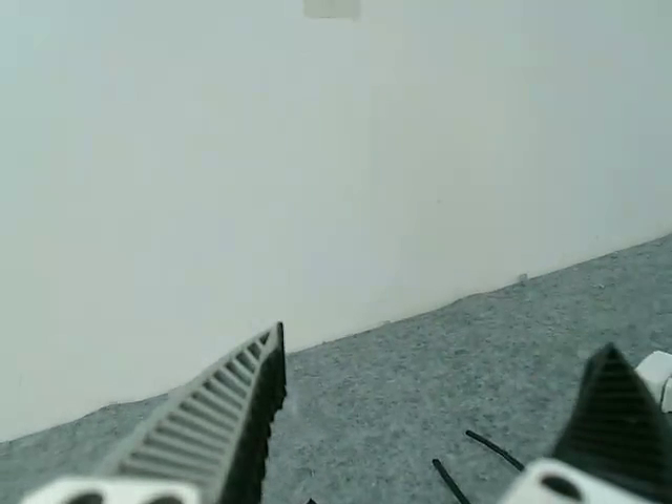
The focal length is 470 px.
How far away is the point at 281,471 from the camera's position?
14.03 inches

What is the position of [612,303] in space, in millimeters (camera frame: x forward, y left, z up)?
(506, -297, -55)

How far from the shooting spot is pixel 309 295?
0.511m

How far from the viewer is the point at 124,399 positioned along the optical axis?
48.1cm

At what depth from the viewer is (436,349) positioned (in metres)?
0.477

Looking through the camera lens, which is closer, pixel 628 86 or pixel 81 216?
pixel 81 216

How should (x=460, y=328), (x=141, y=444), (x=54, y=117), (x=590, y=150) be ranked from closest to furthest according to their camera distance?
(x=141, y=444) → (x=54, y=117) → (x=460, y=328) → (x=590, y=150)

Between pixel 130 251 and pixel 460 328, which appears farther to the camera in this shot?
pixel 460 328

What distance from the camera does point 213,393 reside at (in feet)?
0.313

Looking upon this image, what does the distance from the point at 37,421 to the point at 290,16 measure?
1.493 ft

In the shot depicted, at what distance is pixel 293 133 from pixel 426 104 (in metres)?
0.146

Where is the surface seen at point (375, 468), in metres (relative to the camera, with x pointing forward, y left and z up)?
(0.342, -0.030, -0.156)

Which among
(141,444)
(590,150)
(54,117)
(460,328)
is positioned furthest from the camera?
(590,150)

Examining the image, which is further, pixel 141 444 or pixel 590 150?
pixel 590 150

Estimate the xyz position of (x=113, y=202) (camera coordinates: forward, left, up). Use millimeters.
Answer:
(430, 199, 46)

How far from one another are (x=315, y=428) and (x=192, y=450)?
33.3 centimetres

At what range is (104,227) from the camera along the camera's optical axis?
0.433 metres

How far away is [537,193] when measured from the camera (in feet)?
1.855

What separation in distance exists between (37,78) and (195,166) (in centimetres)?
14.1

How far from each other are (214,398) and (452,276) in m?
0.493

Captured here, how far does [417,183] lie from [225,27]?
0.797 ft

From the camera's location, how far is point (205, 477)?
7.6cm

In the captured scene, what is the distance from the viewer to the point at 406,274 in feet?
1.773
